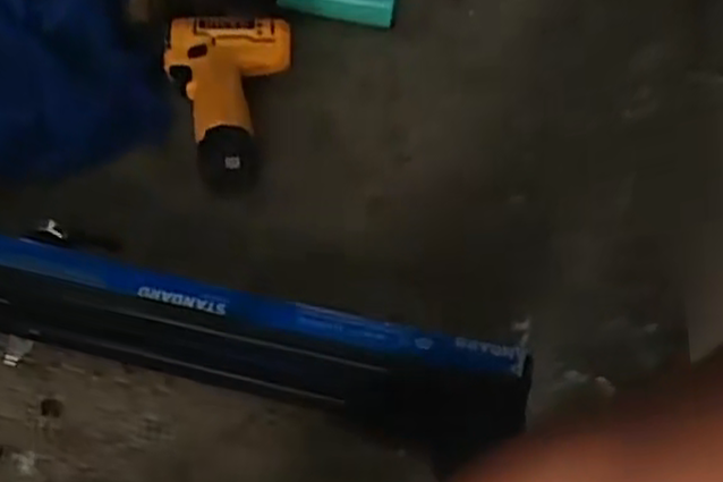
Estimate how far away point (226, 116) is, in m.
0.748
